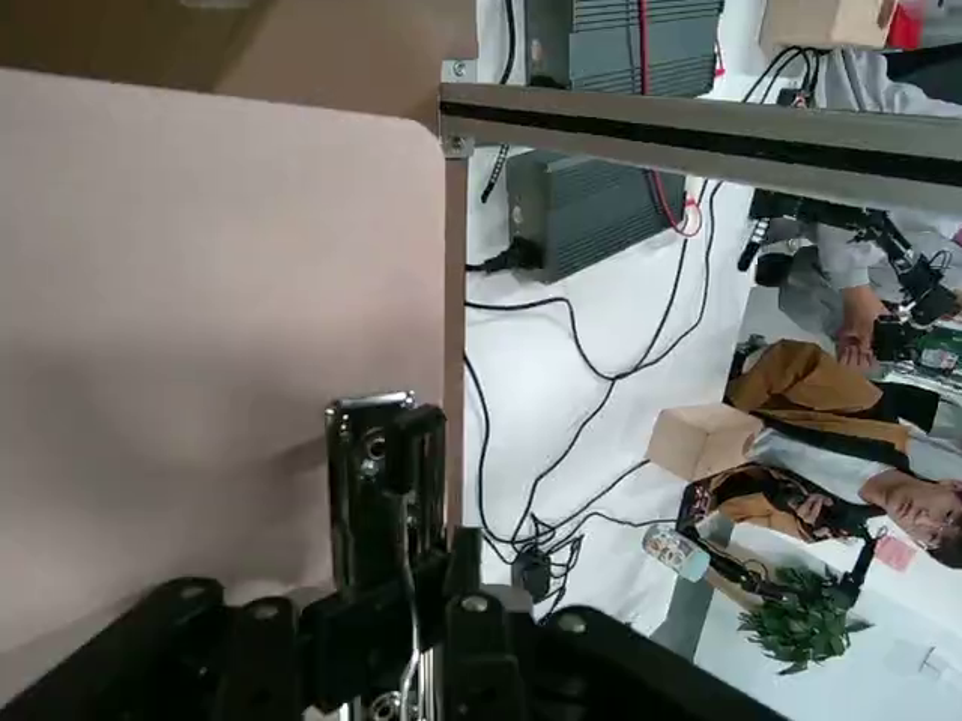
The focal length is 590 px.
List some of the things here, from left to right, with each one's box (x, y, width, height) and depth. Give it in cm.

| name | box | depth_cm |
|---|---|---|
| gray metal power supply | [505, 0, 218, 282] | 57.7 |
| cardboard box | [646, 404, 118, 77] | 96.4 |

